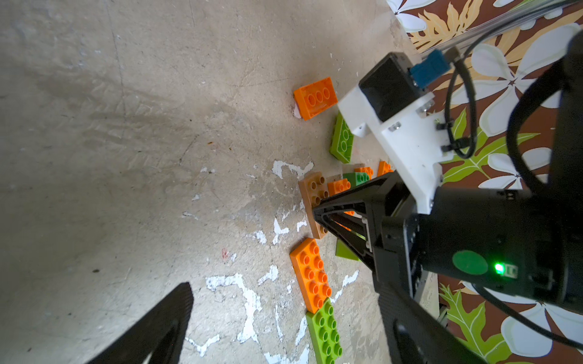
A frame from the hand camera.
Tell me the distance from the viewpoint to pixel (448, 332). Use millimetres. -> 65
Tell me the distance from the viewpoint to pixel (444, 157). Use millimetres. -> 130
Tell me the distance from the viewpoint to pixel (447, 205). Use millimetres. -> 128
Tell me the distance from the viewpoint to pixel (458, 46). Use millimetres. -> 615
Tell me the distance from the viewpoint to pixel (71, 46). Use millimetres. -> 110
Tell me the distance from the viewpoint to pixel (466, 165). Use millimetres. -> 590
